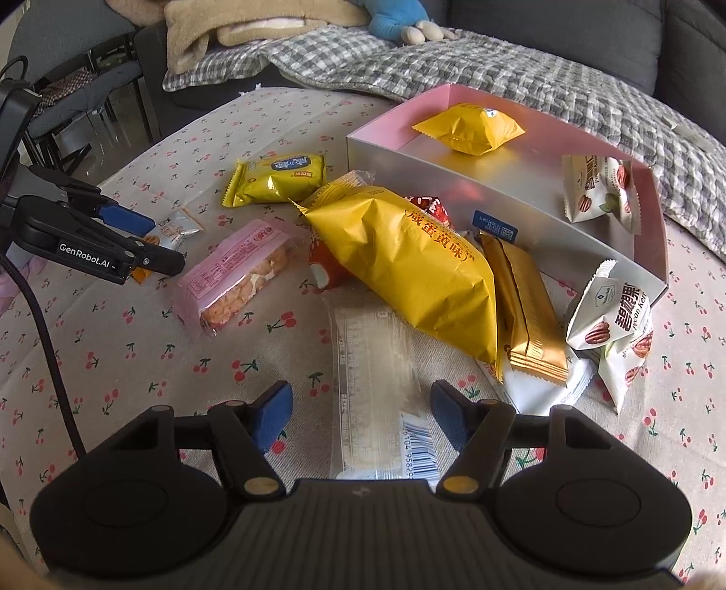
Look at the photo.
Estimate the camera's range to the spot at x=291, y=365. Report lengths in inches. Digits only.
6.8

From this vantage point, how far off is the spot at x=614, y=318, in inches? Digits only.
5.1

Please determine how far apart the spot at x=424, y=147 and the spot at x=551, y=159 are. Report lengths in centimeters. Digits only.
14.1

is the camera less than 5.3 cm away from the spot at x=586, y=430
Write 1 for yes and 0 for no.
0

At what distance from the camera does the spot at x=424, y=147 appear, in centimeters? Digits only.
30.3

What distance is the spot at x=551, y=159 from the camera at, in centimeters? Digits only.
29.4

